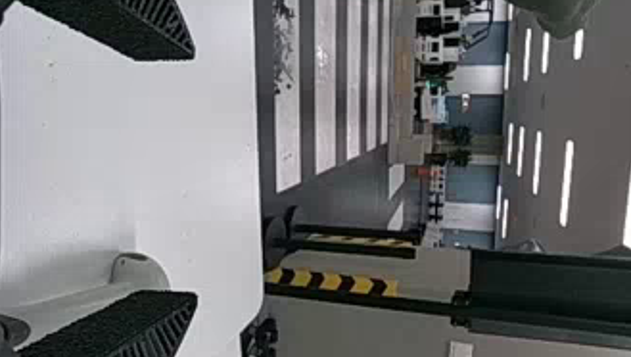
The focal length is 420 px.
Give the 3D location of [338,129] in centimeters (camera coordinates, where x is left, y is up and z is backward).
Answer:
(-22.1, 46.1, -391.2)

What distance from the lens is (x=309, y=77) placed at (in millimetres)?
3133

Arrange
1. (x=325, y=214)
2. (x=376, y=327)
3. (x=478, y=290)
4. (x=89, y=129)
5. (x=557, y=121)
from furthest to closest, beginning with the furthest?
(x=557, y=121) → (x=325, y=214) → (x=376, y=327) → (x=478, y=290) → (x=89, y=129)

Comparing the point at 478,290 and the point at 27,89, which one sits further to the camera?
the point at 478,290

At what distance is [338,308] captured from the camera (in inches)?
98.94

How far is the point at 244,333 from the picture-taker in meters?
2.325

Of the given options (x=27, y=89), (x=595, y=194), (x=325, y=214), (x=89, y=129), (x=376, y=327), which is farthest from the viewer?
(x=595, y=194)

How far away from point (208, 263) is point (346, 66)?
3.634 m

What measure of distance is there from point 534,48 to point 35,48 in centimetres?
1023.1

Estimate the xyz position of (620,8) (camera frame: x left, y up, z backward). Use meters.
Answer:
(-3.207, 1.791, -4.091)

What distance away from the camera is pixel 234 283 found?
70.9cm

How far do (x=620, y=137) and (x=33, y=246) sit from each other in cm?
487.7

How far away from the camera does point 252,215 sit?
75.4 centimetres

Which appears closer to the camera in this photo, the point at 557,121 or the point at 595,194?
the point at 595,194

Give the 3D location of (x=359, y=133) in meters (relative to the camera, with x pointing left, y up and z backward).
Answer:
(-0.504, 0.512, -4.700)

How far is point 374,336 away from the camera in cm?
243.7

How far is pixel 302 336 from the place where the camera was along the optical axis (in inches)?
102.13

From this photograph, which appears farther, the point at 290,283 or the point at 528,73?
the point at 528,73

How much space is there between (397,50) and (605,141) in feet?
11.554

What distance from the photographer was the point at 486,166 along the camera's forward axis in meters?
12.580

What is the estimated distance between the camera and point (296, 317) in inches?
102.48

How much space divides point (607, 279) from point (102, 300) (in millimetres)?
1618

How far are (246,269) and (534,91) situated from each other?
30.980 ft
